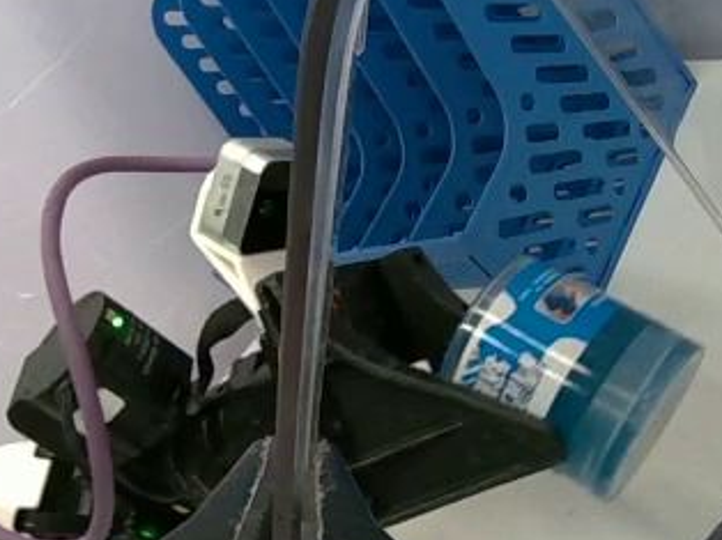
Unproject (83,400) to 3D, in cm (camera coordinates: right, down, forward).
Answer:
(-10.9, 5.2, 34.8)

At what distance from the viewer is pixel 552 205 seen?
60.7cm

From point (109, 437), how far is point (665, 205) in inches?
17.39

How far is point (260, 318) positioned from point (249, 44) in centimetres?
46.9

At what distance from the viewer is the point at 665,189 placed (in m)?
0.66

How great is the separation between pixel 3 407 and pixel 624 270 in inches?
24.02

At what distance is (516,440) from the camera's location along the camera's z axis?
30.1 centimetres

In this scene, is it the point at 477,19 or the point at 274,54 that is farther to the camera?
the point at 274,54

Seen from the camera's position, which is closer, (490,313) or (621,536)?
(490,313)

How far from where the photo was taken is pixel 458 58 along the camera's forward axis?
61.0cm

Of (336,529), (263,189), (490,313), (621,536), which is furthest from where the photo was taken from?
(621,536)

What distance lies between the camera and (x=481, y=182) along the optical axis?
0.62 m

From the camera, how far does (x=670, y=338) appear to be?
30.7cm

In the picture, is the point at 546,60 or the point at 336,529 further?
the point at 546,60

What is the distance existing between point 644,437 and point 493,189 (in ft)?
0.97

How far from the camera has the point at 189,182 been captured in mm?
920

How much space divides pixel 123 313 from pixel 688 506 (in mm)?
314

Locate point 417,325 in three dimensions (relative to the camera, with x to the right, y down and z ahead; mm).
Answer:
(24, 24, 391)

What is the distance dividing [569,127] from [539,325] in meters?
0.35

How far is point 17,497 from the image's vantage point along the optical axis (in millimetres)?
407

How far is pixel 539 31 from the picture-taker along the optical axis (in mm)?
620

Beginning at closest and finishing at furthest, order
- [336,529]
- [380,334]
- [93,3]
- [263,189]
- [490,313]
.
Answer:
[336,529], [490,313], [263,189], [380,334], [93,3]

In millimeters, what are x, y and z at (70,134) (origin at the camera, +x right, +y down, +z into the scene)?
(-275, -127, 859)
